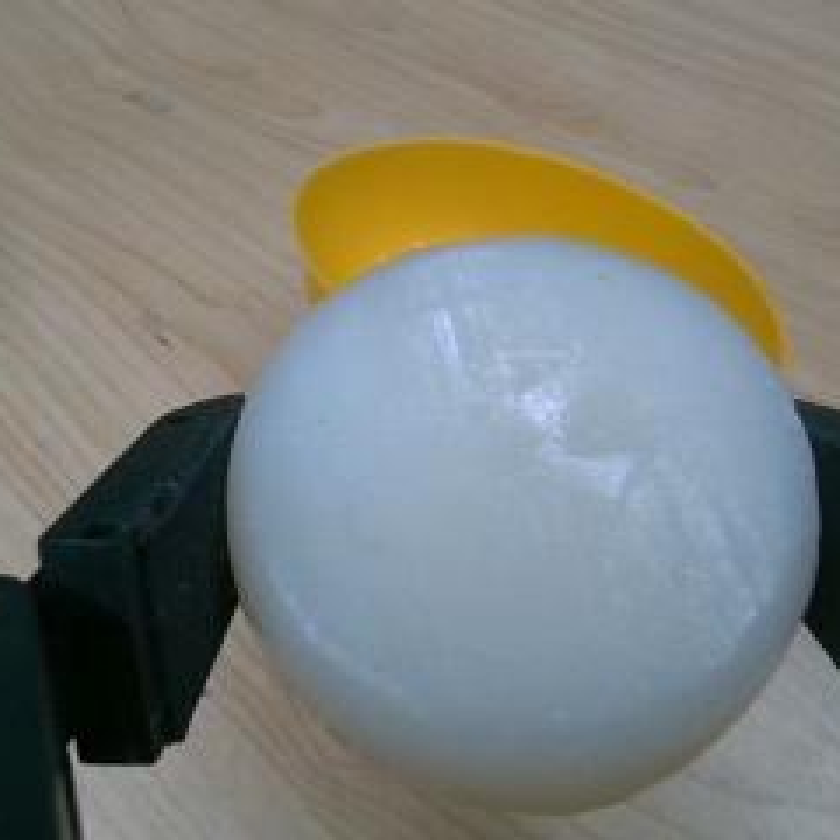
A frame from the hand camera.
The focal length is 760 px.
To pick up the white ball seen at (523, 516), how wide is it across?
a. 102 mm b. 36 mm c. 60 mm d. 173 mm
c.

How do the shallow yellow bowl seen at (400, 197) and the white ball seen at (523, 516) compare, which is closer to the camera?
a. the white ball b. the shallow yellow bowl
a.

